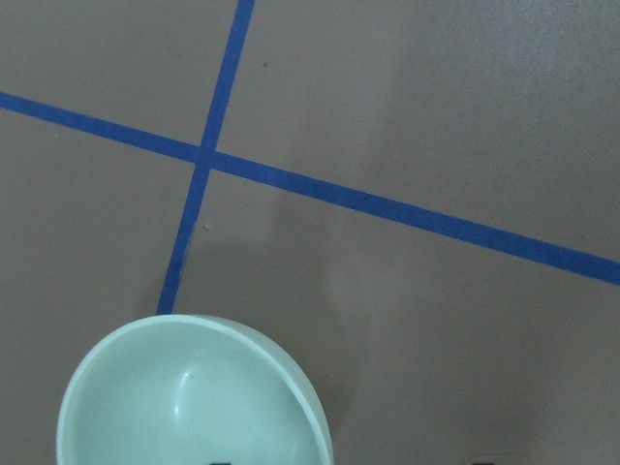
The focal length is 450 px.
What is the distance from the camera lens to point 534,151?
208mm

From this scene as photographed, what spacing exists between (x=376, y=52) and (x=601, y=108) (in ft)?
0.350

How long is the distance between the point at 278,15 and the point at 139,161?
0.114 m

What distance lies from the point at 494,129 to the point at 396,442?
0.162 m

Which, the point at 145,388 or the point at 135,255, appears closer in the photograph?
the point at 145,388

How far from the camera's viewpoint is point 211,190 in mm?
252

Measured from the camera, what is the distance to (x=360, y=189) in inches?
9.05

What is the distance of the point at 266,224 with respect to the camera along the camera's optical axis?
24.4 cm

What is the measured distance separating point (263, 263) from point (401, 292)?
7.5 centimetres

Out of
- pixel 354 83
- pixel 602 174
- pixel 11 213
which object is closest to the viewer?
pixel 602 174

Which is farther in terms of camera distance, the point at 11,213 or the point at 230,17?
the point at 11,213

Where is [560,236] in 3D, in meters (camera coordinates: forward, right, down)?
(0.206, 0.115, 0.003)

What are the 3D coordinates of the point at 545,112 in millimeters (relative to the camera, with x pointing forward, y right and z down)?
(206, 109, -55)

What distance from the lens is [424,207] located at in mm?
221

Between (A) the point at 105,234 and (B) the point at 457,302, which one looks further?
(A) the point at 105,234

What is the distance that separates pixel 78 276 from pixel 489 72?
0.259 meters

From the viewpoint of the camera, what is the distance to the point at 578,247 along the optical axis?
0.204 meters

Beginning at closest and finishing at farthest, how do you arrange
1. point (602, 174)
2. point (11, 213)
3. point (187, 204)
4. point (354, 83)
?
point (602, 174) → point (354, 83) → point (187, 204) → point (11, 213)

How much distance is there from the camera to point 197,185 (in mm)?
254

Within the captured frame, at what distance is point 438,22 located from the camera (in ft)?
0.716

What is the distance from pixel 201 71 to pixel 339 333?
165 mm

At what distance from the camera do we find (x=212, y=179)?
0.826 feet

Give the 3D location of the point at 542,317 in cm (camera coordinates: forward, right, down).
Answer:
(20.8, 10.8, 4.0)
